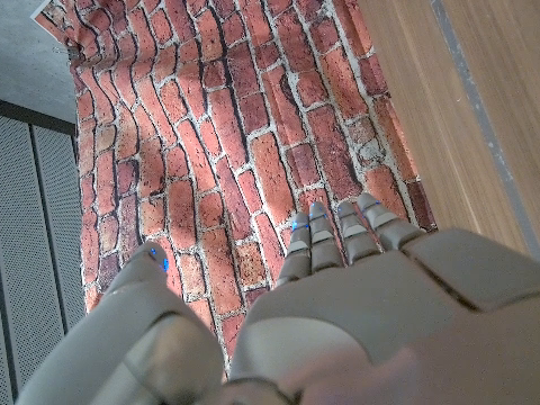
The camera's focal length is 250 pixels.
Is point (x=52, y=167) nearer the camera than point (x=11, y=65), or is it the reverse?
Point (x=11, y=65)
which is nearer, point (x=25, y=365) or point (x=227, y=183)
Point (x=227, y=183)
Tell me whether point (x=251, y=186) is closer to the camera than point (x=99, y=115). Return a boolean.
True
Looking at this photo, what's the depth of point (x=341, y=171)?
0.506 metres
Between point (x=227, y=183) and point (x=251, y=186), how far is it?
0.094 metres
